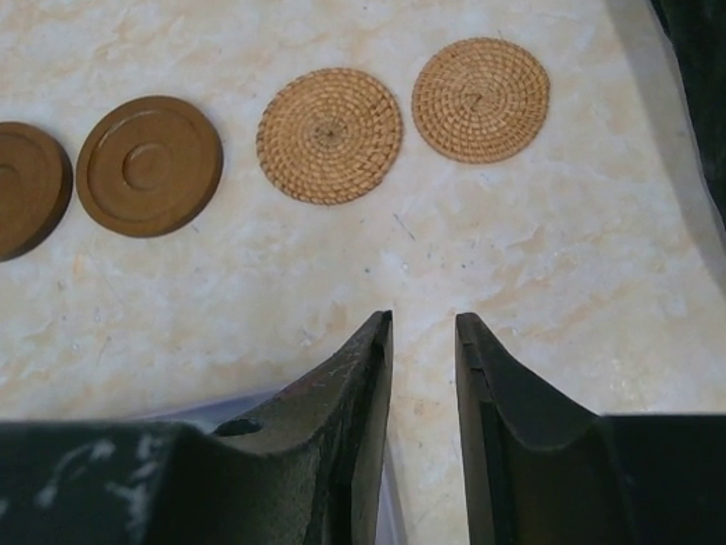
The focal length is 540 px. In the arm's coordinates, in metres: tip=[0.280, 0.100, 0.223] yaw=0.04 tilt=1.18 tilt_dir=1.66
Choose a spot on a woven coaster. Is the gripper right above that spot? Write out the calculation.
Woven coaster: pixel (481, 93)
Where the gripper would land: (465, 377)
Error right in the image: about 0.015 m
Error up in the image: about 0.197 m
Image right, in the arm's axes = (cos(yaw), sin(yaw)) = (cos(0.04), sin(0.04)) = (0.999, 0.040)
Image up, in the arm's axes = (-sin(yaw), cos(yaw)) = (-0.040, 0.999)
Move = error right * image right + error up * image up = 0.015 * (0.999, 0.040) + 0.197 * (-0.040, 0.999) = (0.007, 0.197) m
New position = tip + move = (0.280, 0.100) + (0.007, 0.197) = (0.287, 0.297) m
Length of the move = sqrt(0.007^2 + 0.197^2) = 0.197 m
Lined up (within 0.02 m)? 0.197 >= 0.02, so no
